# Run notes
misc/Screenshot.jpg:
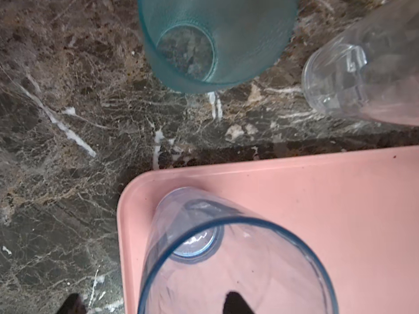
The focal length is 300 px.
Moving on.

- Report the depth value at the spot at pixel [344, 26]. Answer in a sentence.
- Relative to the camera, the spot at pixel [344, 26] sits at a depth of 290 millimetres.
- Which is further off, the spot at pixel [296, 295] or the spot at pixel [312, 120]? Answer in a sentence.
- Between the spot at pixel [296, 295] and the spot at pixel [312, 120], the greater distance from the camera belongs to the spot at pixel [312, 120].
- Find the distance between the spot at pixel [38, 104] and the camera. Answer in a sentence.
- Relative to the camera, the spot at pixel [38, 104] sits at a depth of 232 millimetres.
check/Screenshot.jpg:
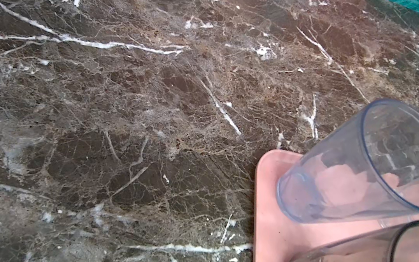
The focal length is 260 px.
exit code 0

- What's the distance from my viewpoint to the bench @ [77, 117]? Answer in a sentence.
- In camera coordinates, the bench @ [77, 117] has a depth of 279 millimetres.
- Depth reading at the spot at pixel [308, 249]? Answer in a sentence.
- Relative to the camera, the spot at pixel [308, 249] sits at a depth of 293 millimetres.
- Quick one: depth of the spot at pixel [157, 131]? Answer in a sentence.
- The spot at pixel [157, 131] is at a depth of 300 millimetres.
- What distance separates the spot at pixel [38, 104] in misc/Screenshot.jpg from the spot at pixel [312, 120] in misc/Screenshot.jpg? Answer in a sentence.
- distance from the spot at pixel [38, 104] in misc/Screenshot.jpg to the spot at pixel [312, 120] in misc/Screenshot.jpg is roughly 241 millimetres
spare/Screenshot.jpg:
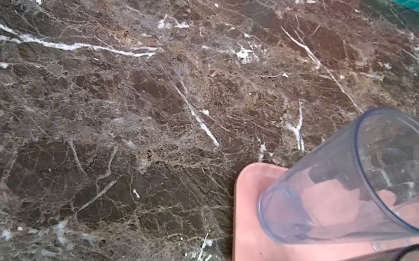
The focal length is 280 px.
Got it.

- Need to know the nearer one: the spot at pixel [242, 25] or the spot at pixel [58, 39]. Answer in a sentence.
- Of the spot at pixel [242, 25] and the spot at pixel [58, 39], the lower depth value goes to the spot at pixel [58, 39].
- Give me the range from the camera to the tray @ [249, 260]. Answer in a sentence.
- The camera depth at the tray @ [249, 260] is 281 millimetres.
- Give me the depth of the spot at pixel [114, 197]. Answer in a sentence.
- The distance from the camera to the spot at pixel [114, 197] is 259 millimetres.
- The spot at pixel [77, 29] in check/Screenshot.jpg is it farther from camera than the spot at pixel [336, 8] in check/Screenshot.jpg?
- No.
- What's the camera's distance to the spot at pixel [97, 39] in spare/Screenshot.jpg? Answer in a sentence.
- Looking through the camera, the spot at pixel [97, 39] in spare/Screenshot.jpg is about 330 millimetres away.
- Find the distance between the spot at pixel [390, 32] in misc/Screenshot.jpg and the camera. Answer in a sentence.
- Relative to the camera, the spot at pixel [390, 32] in misc/Screenshot.jpg sits at a depth of 178 millimetres.
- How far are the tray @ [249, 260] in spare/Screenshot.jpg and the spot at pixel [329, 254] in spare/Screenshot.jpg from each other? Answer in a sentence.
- The estimated distance from the spot at pixel [329, 254] in spare/Screenshot.jpg to the tray @ [249, 260] in spare/Screenshot.jpg is 96 millimetres.
